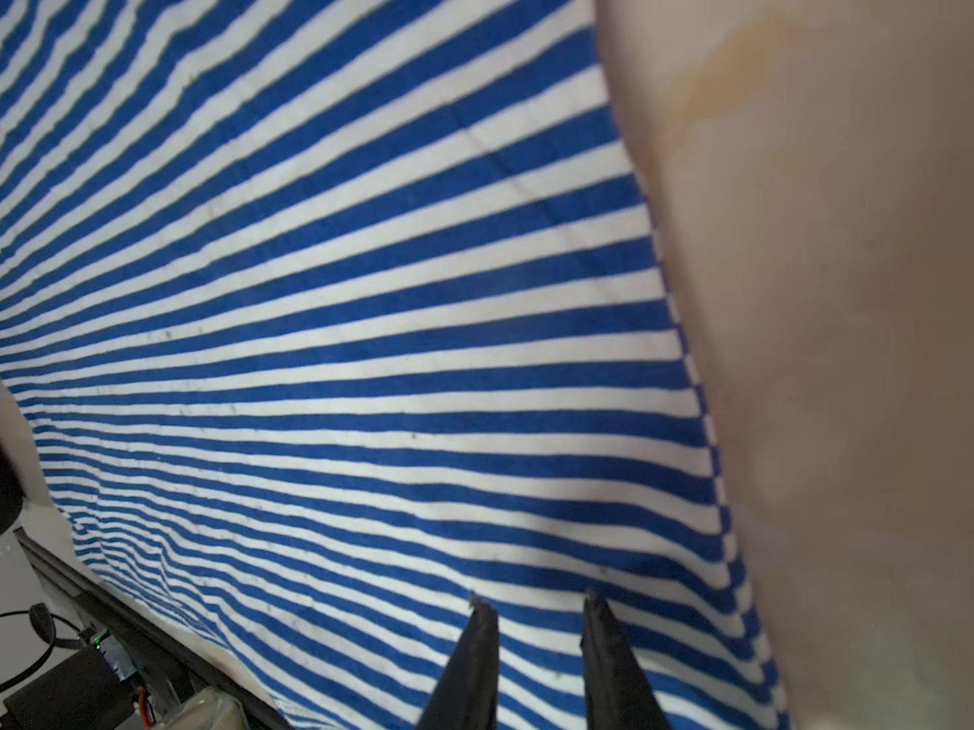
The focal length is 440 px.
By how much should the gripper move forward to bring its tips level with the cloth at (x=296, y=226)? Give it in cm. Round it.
Around 5 centimeters.
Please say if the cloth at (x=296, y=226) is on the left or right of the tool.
Left.
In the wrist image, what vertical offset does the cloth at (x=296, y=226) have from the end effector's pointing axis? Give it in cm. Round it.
7 centimeters up.
